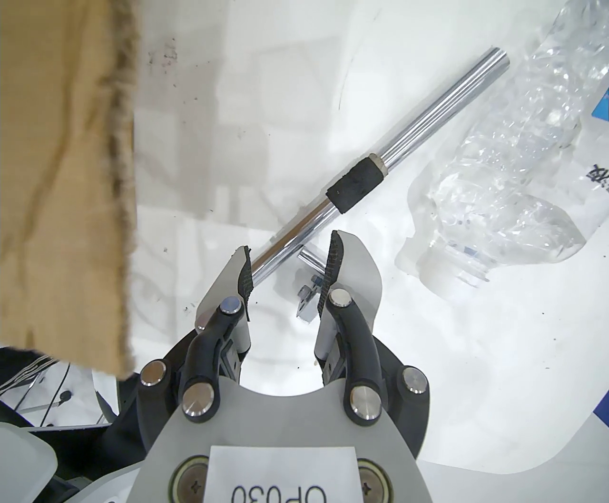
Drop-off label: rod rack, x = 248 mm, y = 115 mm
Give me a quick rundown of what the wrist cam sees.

A two-jaw gripper is open over a white surface, with a shiny metal rod with a black band lying near its fingertips. A smaller metal piece sits by the right jaw. There's a clear plastic bottle on the right and a piece of brown cardboard on the left.

Give me the depth of the shiny metal rod near (383, 155).

Around 0.137 m

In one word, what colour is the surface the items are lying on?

White

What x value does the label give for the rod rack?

The label gives x as 248 mm.

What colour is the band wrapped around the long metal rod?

Black

